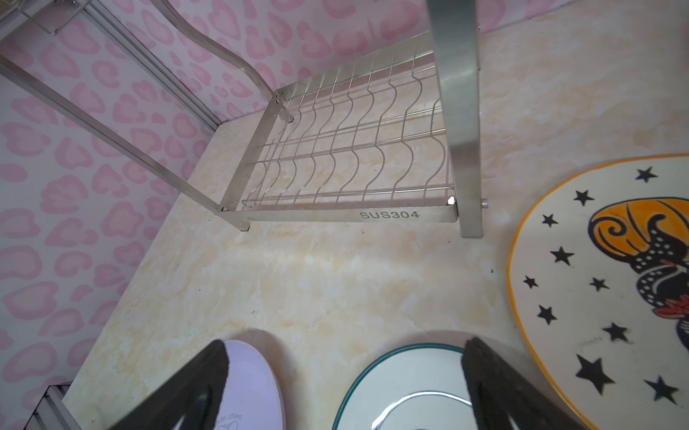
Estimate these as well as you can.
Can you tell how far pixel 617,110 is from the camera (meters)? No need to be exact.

0.25

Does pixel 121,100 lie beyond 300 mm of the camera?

yes

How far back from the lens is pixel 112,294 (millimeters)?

608

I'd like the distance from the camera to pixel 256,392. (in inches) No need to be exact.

11

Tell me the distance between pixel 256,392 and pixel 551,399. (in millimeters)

290

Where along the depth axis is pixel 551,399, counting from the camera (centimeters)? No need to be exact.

18

